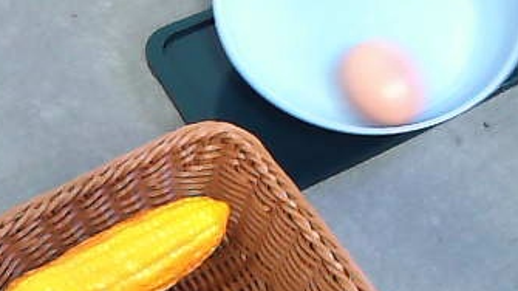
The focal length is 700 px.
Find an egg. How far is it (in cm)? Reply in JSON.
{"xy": [382, 85], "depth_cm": 48.0}
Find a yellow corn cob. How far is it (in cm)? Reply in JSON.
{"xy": [113, 271], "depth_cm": 37.8}
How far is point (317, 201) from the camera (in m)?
0.465
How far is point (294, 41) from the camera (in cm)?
52.2
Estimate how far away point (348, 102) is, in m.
0.492
